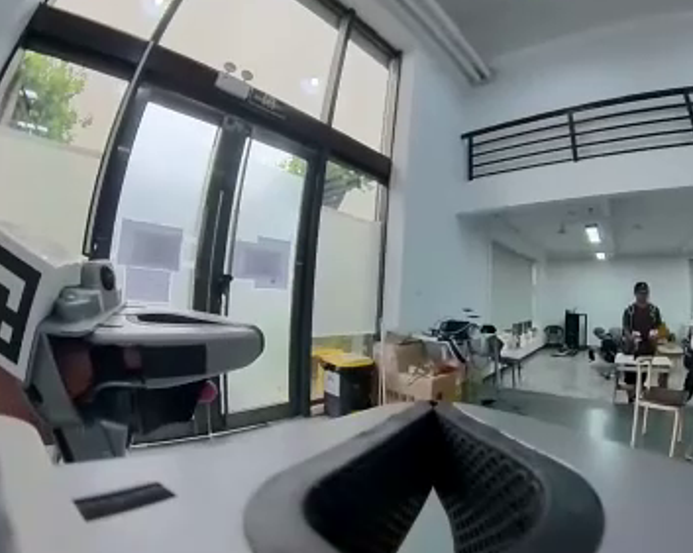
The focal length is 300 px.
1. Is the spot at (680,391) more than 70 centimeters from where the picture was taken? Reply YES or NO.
YES.
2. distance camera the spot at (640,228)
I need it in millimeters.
3473 millimeters.
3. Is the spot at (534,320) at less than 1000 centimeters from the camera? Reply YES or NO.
YES.
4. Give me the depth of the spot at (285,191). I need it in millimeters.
2663 millimeters.
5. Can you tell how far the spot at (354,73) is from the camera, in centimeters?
323.2 centimeters.
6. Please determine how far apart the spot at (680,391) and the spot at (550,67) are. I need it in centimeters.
446.1 centimeters.
